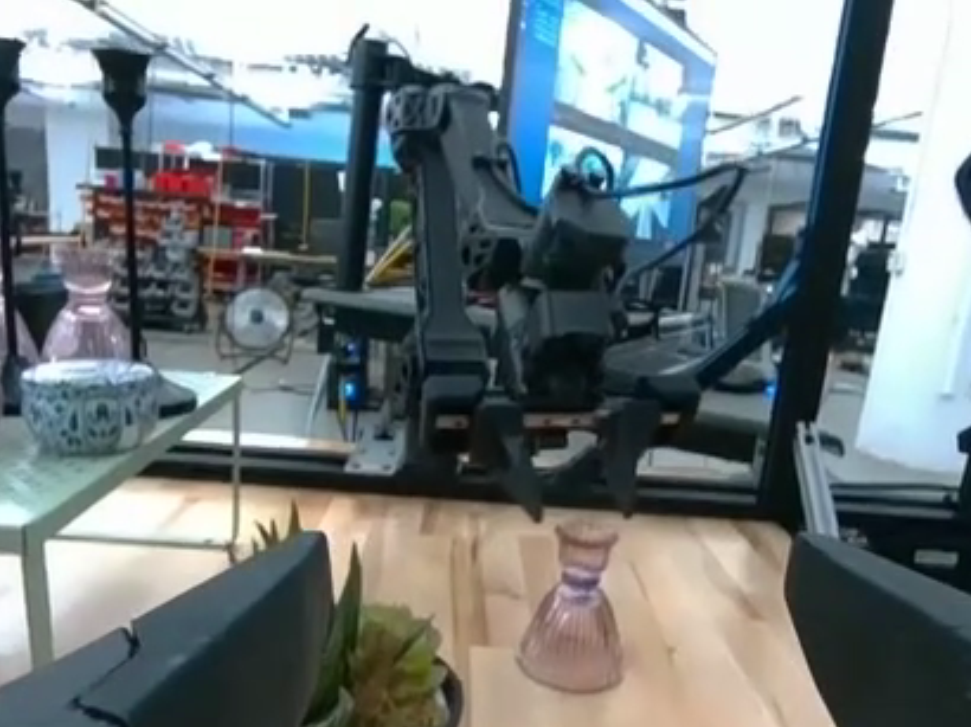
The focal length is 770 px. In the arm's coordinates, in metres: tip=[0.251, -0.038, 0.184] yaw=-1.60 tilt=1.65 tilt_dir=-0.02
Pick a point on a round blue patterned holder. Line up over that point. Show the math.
Round blue patterned holder: pixel (86, 396)
Spot straight below the gripper: below the picture
Offset right in the picture ~ -0.217 m
Offset up in the picture ~ 0.282 m
Picture right, in the arm's axes = (cos(yaw), sin(yaw)) = (cos(-1.60), sin(-1.60)) = (-0.029, -1.000)
Picture up, in the arm's axes = (-sin(yaw), cos(yaw)) = (1.000, -0.029)
Move = offset right * picture right + offset up * picture up = -0.217 * (-0.029, -1.000) + 0.282 * (1.000, -0.029) = (0.288, 0.209) m
New position = tip + move = (0.251, -0.038) + (0.288, 0.209) = (0.539, 0.171) m
Distance to move = sqrt(0.288**2 + 0.209**2) = 0.356 m
Lined up already (within 0.02 m)? 0.356 >= 0.02, so no
